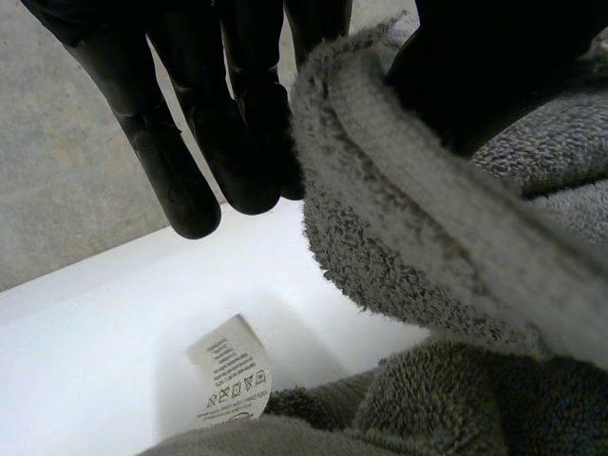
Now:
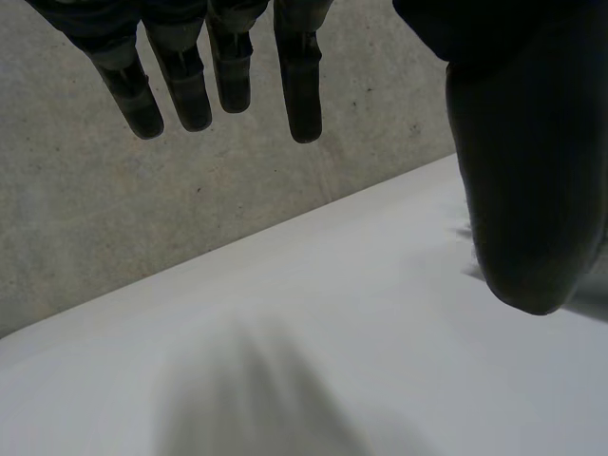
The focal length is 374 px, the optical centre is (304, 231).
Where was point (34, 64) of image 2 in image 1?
out of view
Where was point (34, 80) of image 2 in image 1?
out of view
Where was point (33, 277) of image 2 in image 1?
out of view
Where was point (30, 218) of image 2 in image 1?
out of view
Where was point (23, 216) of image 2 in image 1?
out of view
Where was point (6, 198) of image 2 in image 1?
out of view
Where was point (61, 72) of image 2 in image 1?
out of view
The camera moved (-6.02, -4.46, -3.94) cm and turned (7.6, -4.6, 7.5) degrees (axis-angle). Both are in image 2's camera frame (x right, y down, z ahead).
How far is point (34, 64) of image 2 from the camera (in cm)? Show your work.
Match in image 1: out of view, so can't triangulate
Depth by eye ≈ 52.5 cm
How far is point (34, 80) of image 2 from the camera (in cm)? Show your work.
Match in image 1: out of view, so can't triangulate
Depth by eye ≈ 52.7 cm
